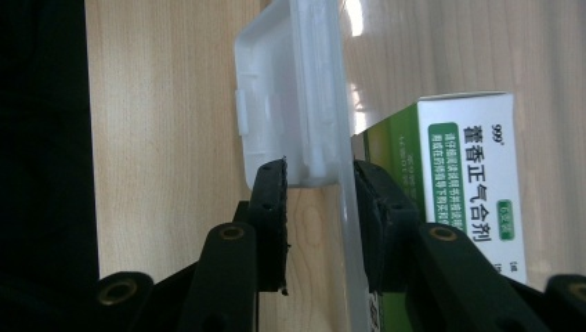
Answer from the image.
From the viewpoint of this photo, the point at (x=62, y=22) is 242 mm away.
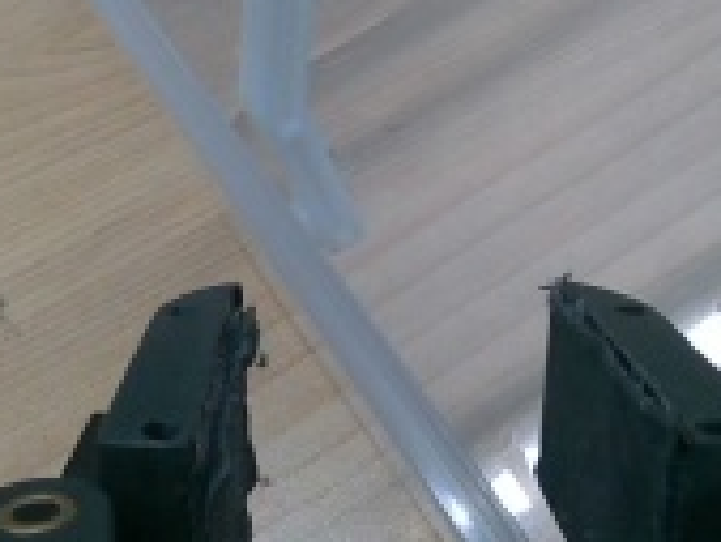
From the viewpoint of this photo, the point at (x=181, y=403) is 79 mm away.
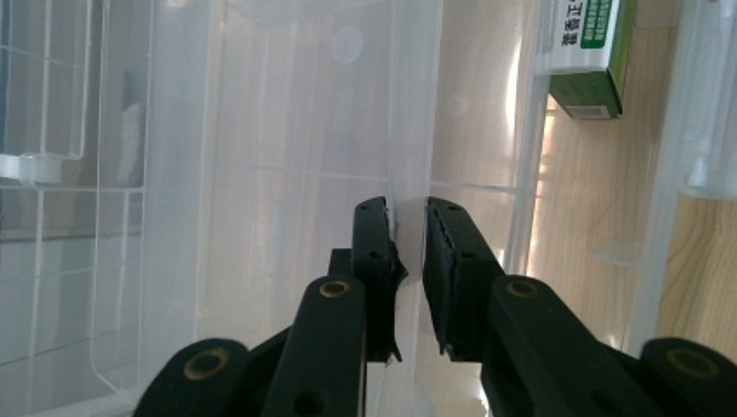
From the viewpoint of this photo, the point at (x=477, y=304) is 79 mm away.
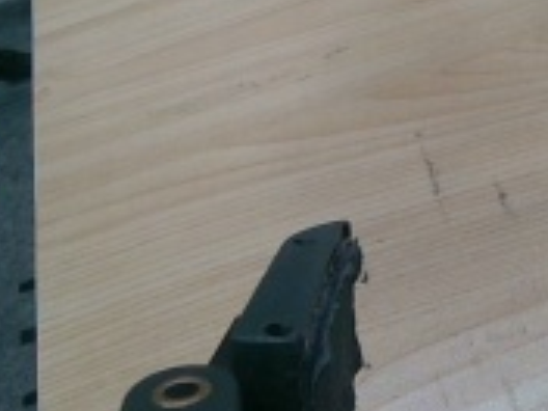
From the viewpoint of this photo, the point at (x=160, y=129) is 293 mm away.
